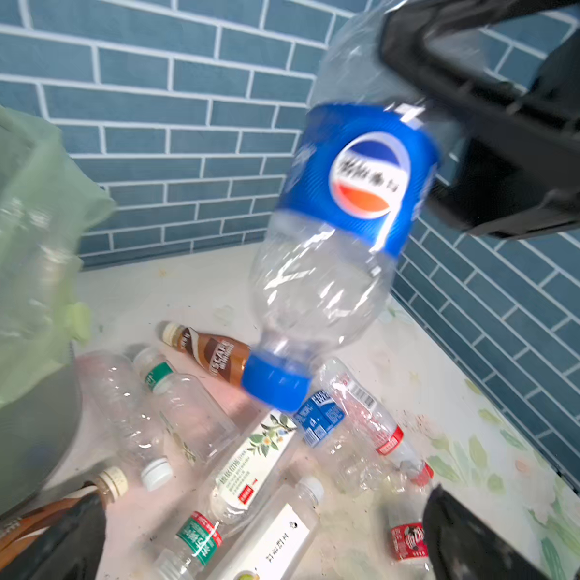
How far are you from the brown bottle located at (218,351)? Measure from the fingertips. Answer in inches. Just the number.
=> 14.5
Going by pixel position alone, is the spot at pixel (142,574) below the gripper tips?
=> yes
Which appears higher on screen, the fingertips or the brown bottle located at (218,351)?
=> the brown bottle located at (218,351)
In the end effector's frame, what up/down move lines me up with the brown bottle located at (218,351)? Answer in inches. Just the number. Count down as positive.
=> 6.2
